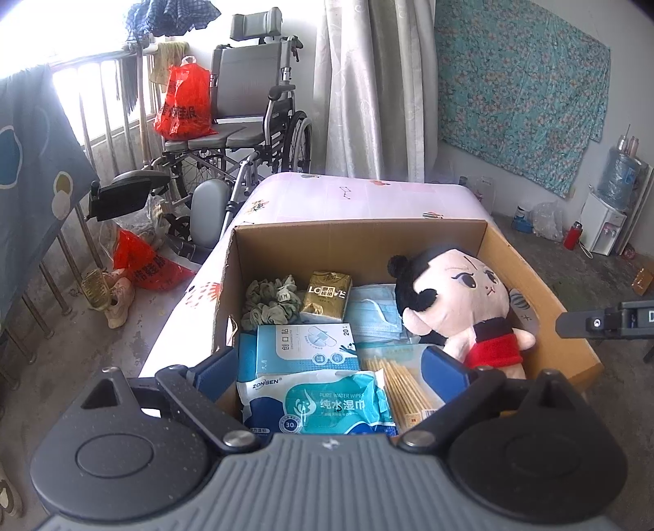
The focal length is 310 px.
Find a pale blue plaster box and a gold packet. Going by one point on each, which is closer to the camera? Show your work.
Pale blue plaster box: pixel (306, 351), depth ~ 33.1 cm
Gold packet: pixel (327, 296), depth ~ 40.9 cm
Depths: 33.1 < 40.9
Closer: pale blue plaster box
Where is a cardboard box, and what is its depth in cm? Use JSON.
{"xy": [360, 240], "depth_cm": 42.1}
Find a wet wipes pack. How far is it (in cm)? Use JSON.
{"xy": [322, 402], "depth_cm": 27.6}
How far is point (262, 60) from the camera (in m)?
1.441
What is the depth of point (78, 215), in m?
1.104
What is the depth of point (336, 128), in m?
1.309
